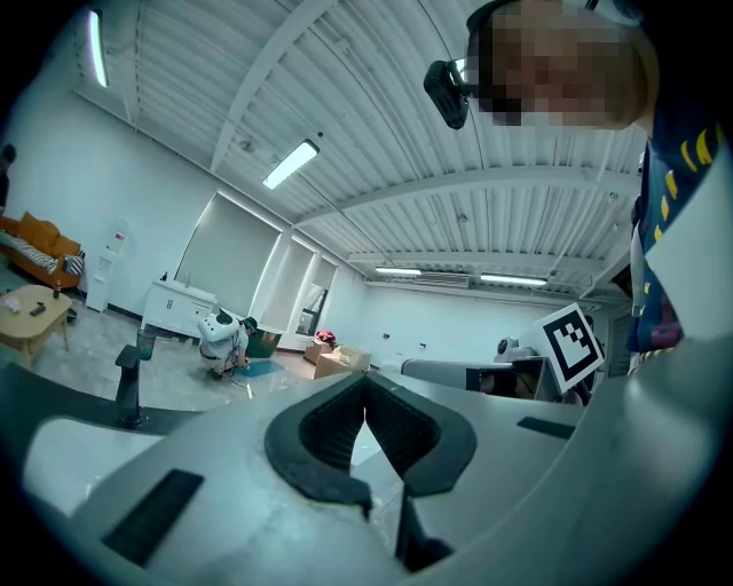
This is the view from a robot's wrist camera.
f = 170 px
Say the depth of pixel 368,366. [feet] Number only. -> 10.6
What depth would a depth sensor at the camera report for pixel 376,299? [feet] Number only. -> 18.6
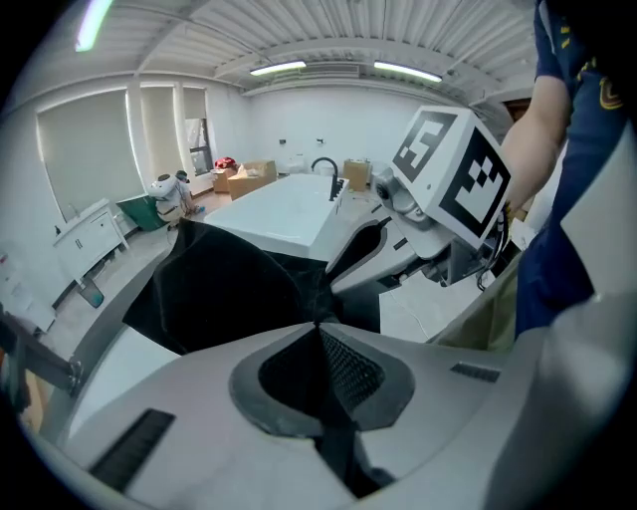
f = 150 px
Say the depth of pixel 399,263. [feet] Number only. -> 0.4
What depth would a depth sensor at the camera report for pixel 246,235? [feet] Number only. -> 2.4
